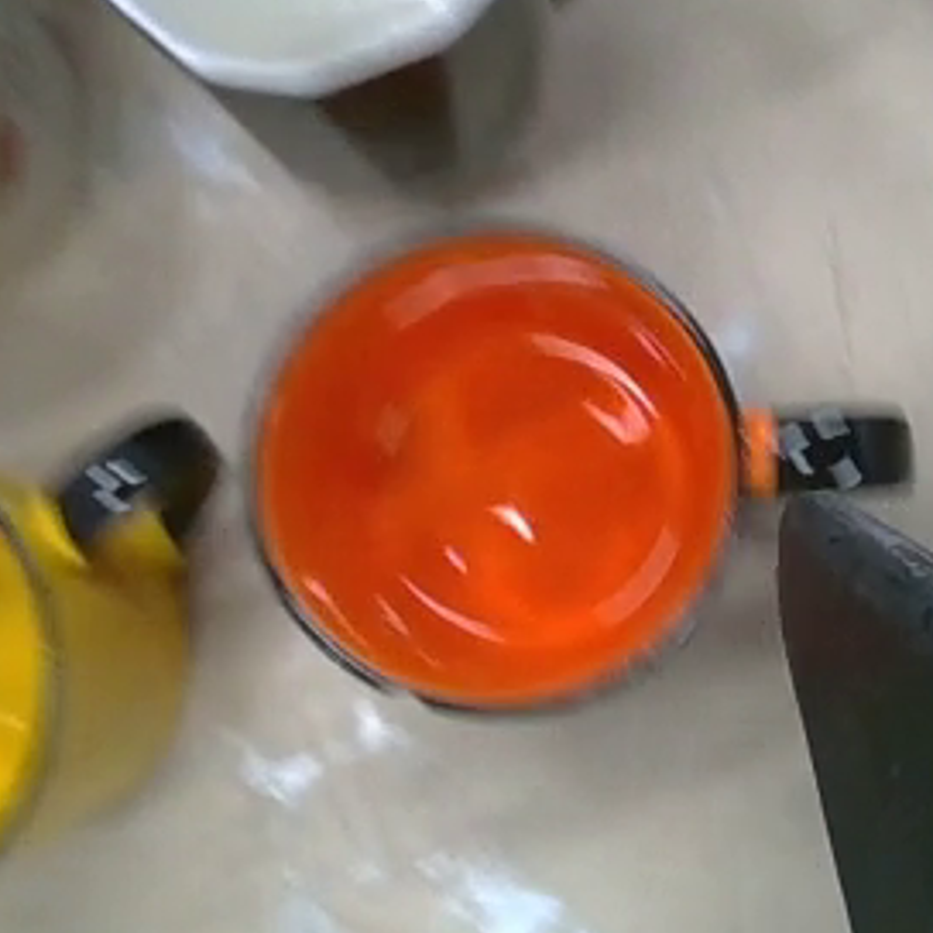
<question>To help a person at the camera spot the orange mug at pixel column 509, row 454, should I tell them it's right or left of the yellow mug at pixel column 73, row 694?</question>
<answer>right</answer>
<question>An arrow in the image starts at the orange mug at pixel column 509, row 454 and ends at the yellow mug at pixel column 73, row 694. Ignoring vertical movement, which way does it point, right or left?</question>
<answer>left</answer>
